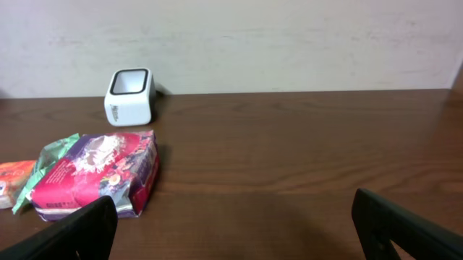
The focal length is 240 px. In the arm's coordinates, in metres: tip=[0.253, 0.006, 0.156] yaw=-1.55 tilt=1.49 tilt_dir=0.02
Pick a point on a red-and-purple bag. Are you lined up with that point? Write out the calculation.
Red-and-purple bag: at (98, 173)
Where the gripper would land if it went straight down: below the picture
Offset right in the picture ≈ -0.159 m
Offset up in the picture ≈ 0.147 m
Picture right, in the arm's axes = (cos(yaw), sin(yaw)) = (cos(-1.55), sin(-1.55)) = (0.021, -1.000)
Picture up, in the arm's axes = (-sin(yaw), cos(yaw)) = (1.000, 0.021)
Move = offset right * picture right + offset up * picture up = -0.159 * (0.021, -1.000) + 0.147 * (1.000, 0.021) = (0.144, 0.162) m
Goal = tip + move = (0.253, 0.006) + (0.144, 0.162) = (0.397, 0.168) m
Distance to move = sqrt(0.144^2 + 0.162^2) = 0.217 m
Lined up (within 0.02 m)? 0.217 >= 0.02, so no
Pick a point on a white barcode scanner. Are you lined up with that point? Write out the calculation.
White barcode scanner: at (130, 95)
Where the gripper would land if it went straight down: below the picture
Offset right in the picture ≈ -0.199 m
Offset up in the picture ≈ 0.367 m
Picture right, in the arm's axes = (cos(yaw), sin(yaw)) = (cos(-1.55), sin(-1.55)) = (0.021, -1.000)
Picture up, in the arm's axes = (-sin(yaw), cos(yaw)) = (1.000, 0.021)
Move = offset right * picture right + offset up * picture up = -0.199 * (0.021, -1.000) + 0.367 * (1.000, 0.021) = (0.363, 0.207) m
Goal = tip + move = (0.253, 0.006) + (0.363, 0.207) = (0.616, 0.213) m
Distance to move = sqrt(0.363^2 + 0.207^2) = 0.418 m
Lined up (within 0.02 m)? 0.418 >= 0.02, so no
